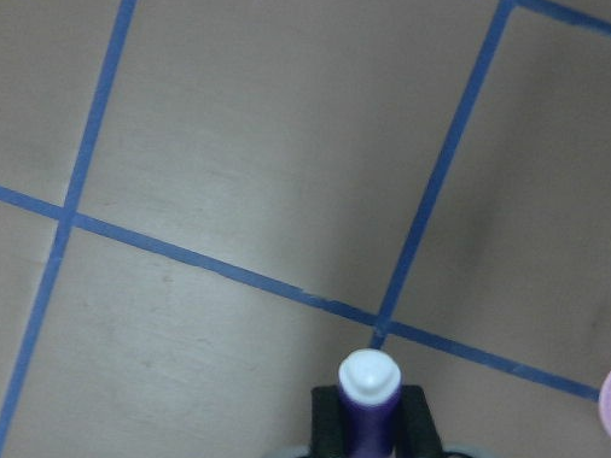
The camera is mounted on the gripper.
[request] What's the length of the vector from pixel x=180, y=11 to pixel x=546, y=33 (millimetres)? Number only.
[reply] 249
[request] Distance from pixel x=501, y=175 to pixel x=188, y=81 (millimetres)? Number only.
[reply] 228
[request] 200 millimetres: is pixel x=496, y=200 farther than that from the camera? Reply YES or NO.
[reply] YES
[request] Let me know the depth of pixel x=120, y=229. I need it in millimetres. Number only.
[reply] 407
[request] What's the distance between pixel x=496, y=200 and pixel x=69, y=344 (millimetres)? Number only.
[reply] 328
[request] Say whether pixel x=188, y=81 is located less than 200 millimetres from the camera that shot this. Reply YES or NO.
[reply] NO
